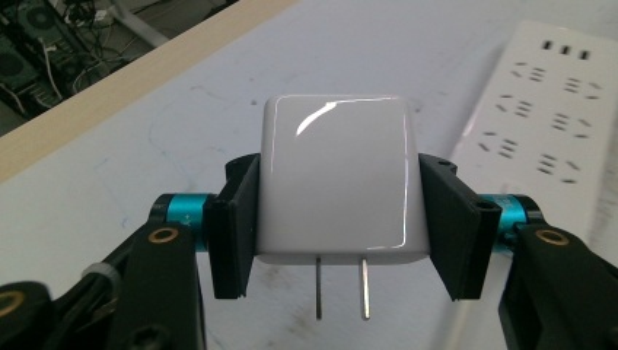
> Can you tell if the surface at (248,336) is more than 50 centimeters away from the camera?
no
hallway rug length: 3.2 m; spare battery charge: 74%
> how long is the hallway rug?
the hallway rug is 3.2 m long.
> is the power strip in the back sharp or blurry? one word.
blurry
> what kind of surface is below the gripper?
it's a pale tabletop with a light wood-coloured edge and some smudges on it.
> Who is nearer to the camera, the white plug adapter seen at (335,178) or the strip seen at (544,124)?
In the comparison between the white plug adapter seen at (335,178) and the strip seen at (544,124), the closer to the camera is the white plug adapter.
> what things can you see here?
white charger, power strip, gripper fingers, table, cables
